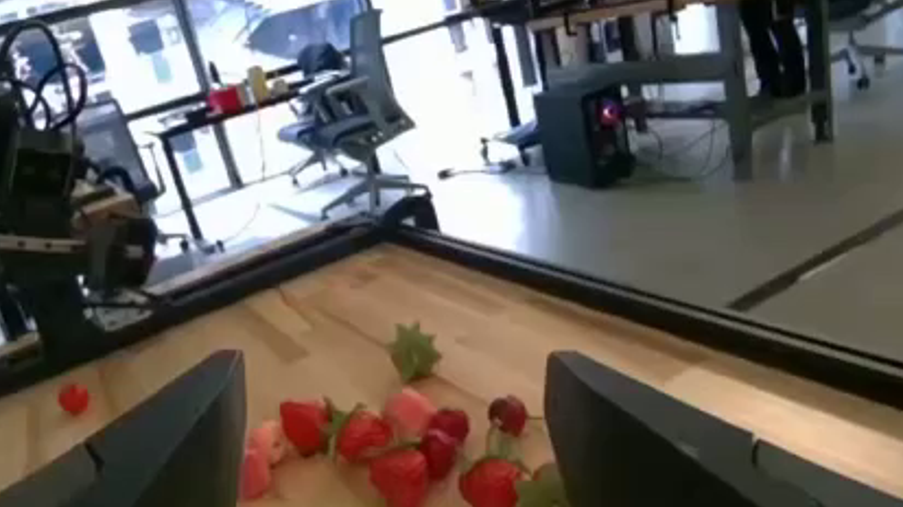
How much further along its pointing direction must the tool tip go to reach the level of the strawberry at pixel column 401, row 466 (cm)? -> 21.7 cm.
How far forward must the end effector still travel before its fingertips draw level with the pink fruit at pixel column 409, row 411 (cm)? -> 27.8 cm.
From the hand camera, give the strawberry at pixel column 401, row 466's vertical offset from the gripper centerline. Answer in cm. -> Down 17.9 cm.
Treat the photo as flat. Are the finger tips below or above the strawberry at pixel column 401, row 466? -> Above.
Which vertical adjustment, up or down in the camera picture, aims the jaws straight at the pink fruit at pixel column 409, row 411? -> Down.
